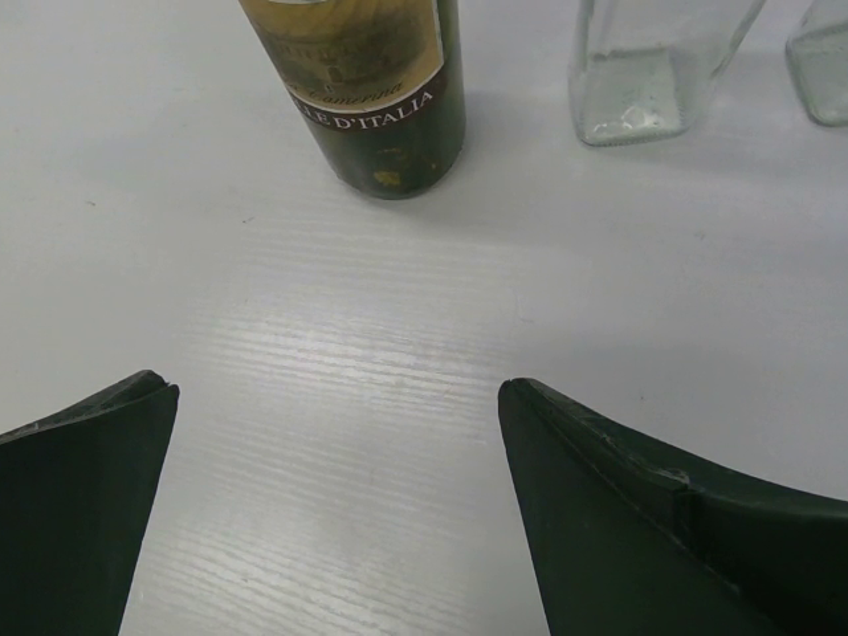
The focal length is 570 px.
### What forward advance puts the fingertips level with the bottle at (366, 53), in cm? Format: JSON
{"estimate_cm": 10.4}

